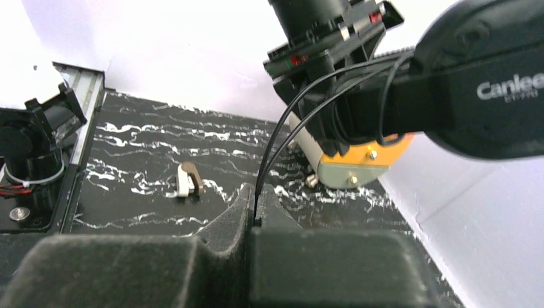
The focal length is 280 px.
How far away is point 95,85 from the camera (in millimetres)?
611

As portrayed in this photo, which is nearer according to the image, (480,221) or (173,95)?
(480,221)

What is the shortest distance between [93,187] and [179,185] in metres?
0.130

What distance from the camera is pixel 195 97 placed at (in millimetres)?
731

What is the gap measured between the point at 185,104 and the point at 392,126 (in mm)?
632

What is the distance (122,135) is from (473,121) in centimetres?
56.6

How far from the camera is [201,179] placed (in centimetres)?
53.4

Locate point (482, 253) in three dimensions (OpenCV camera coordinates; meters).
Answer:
(0.441, 0.203, 0.577)

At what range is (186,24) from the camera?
0.611 meters

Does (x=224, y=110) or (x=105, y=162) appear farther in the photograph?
(x=224, y=110)

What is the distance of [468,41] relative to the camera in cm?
10.5

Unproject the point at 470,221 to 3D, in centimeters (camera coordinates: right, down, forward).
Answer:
(43.5, 14.3, 60.5)

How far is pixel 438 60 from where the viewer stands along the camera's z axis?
0.370 ft

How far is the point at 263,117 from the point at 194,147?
270mm

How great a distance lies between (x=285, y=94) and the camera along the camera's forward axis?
22.8cm

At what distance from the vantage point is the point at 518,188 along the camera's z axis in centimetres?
54.0

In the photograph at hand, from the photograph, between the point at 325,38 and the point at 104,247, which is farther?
the point at 325,38
